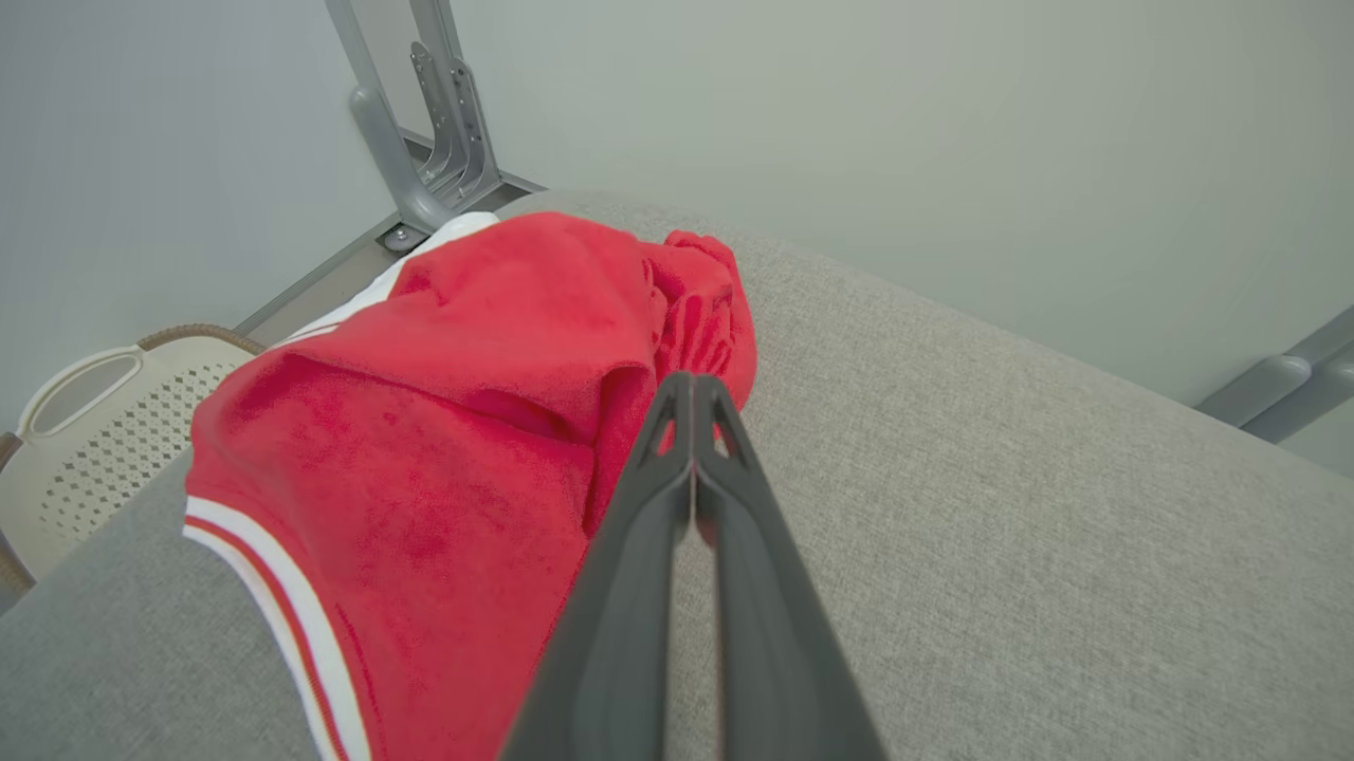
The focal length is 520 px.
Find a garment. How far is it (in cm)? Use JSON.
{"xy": [410, 445], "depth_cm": 13.2}
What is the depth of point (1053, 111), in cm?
40.0
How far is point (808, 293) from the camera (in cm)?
26.4
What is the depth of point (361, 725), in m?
0.132
